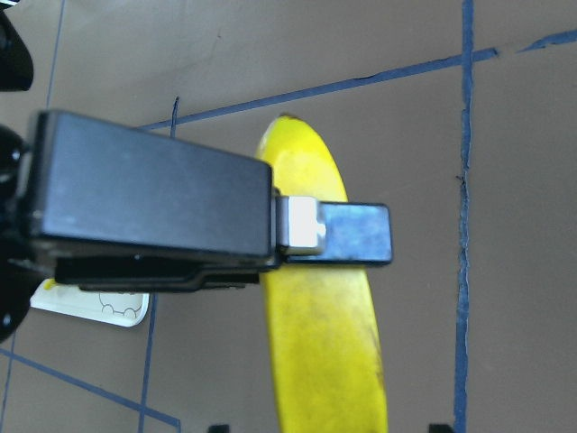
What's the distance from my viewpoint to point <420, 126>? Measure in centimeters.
39.0
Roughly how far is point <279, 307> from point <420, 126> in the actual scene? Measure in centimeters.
30.7
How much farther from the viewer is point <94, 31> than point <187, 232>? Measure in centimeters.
67.6
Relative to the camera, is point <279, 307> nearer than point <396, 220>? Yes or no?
yes
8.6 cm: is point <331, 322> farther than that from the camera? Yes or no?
yes
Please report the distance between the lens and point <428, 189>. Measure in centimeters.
37.7
